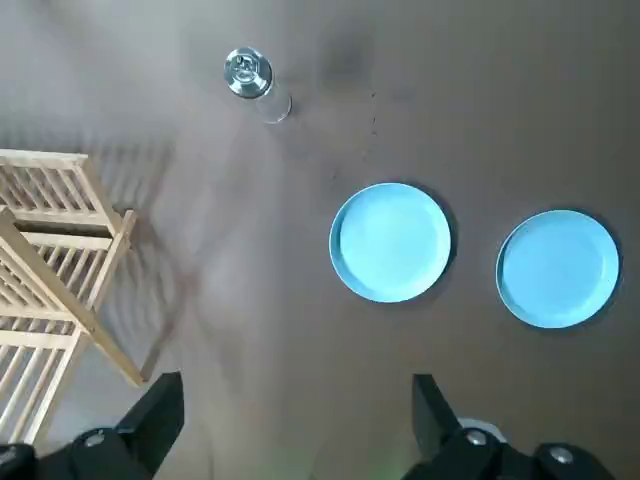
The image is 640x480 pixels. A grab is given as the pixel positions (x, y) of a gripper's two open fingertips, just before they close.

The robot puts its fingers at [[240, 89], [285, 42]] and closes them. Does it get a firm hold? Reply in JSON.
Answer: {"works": false, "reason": "finger_hits_object"}

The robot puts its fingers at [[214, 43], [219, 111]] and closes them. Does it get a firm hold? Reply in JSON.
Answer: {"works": false, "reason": "misses"}

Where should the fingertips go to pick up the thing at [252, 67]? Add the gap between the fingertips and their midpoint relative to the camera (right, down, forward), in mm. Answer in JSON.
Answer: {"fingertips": [[226, 97], [275, 57]], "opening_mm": 73, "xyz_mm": [-81, -189, 443]}

